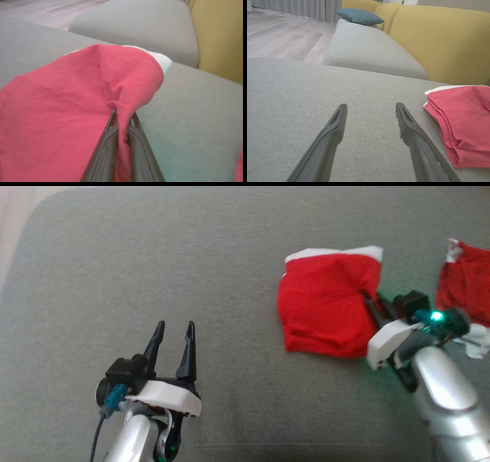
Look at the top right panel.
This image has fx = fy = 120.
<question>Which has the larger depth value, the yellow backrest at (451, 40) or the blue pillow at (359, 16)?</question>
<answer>The blue pillow</answer>
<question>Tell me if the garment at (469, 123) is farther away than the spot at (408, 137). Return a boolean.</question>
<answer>True</answer>
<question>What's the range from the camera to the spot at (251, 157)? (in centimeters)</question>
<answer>About 14.1 cm</answer>
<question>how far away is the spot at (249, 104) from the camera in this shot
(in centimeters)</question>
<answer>About 20.4 cm</answer>
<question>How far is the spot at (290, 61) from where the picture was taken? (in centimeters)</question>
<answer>About 37.3 cm</answer>
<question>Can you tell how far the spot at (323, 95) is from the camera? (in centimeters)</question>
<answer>About 25.8 cm</answer>
